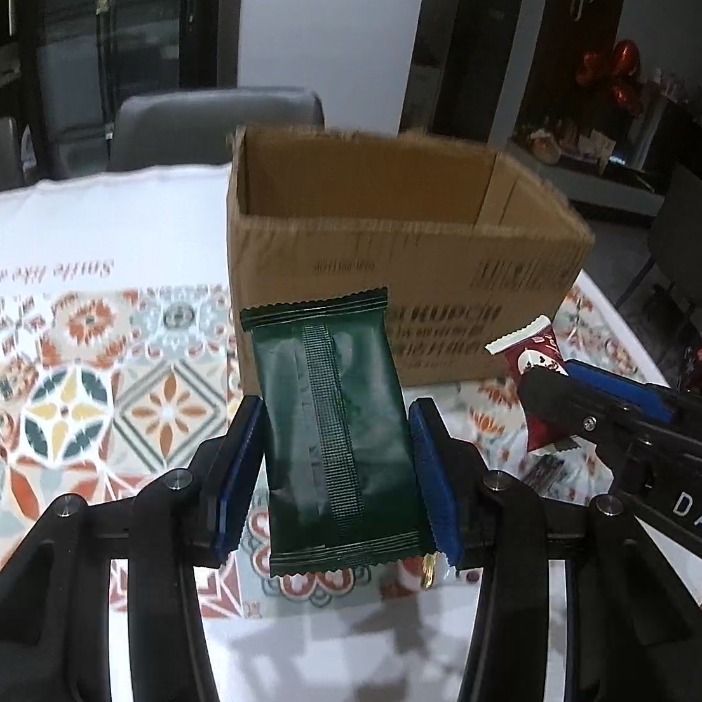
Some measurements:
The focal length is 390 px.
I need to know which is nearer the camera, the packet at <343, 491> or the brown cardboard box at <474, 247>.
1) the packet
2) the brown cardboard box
1)
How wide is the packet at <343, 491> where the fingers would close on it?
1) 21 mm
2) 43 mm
2)
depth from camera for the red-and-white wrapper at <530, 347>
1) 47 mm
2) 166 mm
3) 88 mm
2)
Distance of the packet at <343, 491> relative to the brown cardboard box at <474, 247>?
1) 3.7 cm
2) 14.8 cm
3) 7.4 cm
2)
